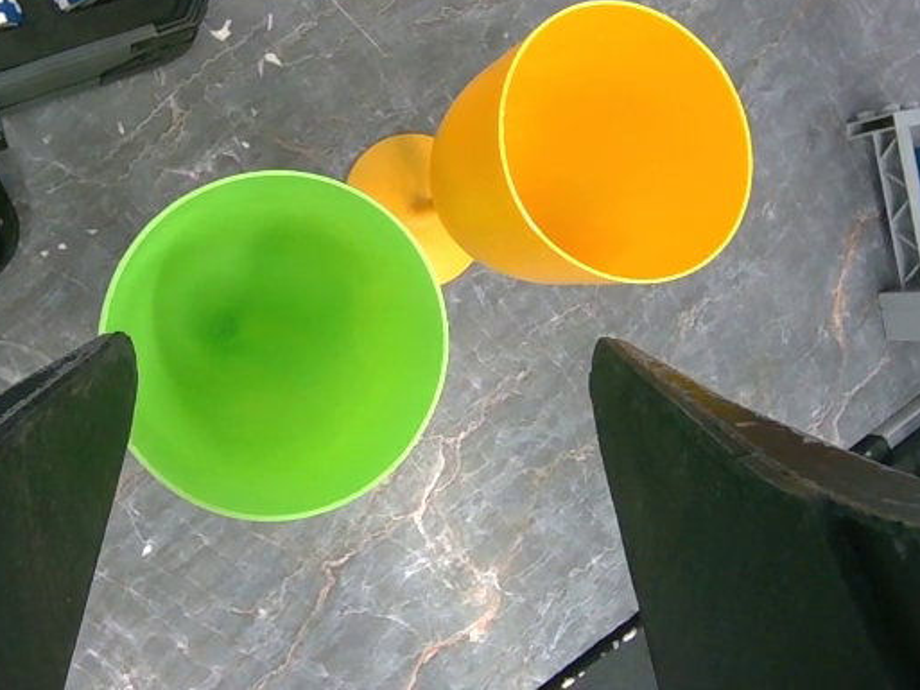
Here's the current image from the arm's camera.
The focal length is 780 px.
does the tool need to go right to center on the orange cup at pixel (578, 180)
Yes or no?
yes
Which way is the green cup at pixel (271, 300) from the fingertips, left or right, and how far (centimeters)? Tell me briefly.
Estimate: 3.7 cm left.
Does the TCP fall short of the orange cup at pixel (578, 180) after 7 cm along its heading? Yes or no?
yes
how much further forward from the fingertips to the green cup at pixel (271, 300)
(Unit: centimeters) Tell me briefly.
9.6 cm along the approach axis.
